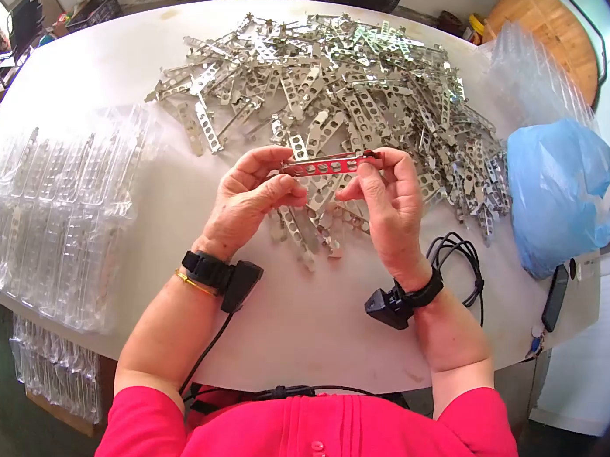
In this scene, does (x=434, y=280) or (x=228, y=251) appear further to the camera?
(x=228, y=251)

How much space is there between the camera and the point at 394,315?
0.324 metres

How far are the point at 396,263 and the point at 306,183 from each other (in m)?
0.178

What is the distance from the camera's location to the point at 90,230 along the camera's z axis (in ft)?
0.960

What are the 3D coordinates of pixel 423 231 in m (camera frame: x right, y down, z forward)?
(0.202, 0.006, 0.422)

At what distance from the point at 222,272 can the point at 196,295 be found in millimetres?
44

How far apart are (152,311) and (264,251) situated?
0.580 feet

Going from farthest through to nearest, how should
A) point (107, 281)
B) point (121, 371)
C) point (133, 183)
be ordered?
point (133, 183), point (107, 281), point (121, 371)

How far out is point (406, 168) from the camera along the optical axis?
0.901ft

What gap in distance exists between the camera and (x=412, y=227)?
279 mm

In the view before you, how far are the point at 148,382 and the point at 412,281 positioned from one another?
34.4 centimetres

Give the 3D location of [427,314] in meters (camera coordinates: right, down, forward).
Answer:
(0.163, 0.111, 0.311)

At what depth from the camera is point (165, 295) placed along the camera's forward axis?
289 millimetres

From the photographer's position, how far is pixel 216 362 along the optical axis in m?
0.332

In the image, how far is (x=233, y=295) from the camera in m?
0.323

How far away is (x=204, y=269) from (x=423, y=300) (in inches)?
10.51

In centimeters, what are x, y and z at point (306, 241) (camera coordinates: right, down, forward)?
(0.2, 1.8, 39.2)

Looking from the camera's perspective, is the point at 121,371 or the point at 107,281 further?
the point at 107,281

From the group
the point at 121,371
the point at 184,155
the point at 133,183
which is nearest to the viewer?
the point at 121,371

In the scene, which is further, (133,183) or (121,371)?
(133,183)

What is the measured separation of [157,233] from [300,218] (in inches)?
9.01

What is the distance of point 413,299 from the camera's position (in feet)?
0.975

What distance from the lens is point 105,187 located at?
30.0cm
